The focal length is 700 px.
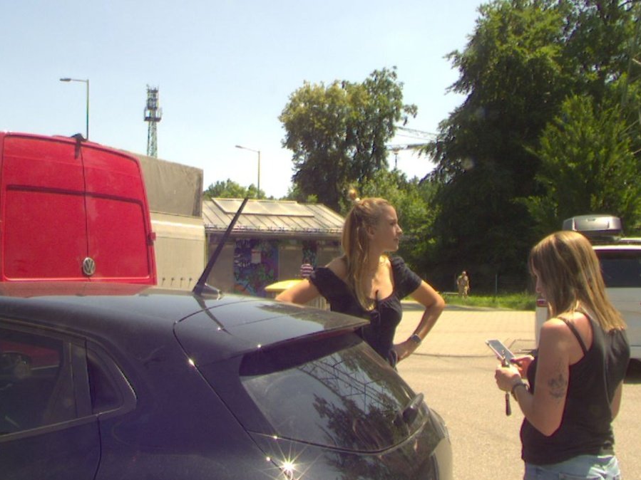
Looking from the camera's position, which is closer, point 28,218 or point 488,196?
point 28,218

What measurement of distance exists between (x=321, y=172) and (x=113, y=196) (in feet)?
202

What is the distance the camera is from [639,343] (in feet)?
7.65

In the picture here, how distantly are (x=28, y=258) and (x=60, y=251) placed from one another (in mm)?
298

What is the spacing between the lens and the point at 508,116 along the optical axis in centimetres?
5260

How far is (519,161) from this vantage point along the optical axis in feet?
181

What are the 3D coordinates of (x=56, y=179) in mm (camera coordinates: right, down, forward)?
(-1995, -443, 5085)

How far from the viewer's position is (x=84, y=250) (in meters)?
5.28

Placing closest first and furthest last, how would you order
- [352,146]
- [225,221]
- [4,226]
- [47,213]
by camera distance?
[4,226]
[47,213]
[225,221]
[352,146]

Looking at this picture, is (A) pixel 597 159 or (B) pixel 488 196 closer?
(A) pixel 597 159

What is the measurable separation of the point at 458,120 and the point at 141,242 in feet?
169

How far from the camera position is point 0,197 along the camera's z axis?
15.3 ft

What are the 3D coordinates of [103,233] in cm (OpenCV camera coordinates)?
(-176, -5, 547)

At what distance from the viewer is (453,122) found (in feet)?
181

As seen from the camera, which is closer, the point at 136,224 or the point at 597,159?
the point at 136,224

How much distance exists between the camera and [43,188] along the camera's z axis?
196 inches

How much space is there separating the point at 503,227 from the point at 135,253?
162 ft

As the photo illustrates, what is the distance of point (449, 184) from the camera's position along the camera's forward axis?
5794cm

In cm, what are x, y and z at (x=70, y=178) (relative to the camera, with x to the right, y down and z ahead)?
(-193, -46, 522)

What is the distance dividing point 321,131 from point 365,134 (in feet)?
14.5

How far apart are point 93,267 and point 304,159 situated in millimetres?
63457

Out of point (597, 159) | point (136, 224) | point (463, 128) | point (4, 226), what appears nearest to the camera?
point (4, 226)

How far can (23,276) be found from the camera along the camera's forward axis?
4771 mm
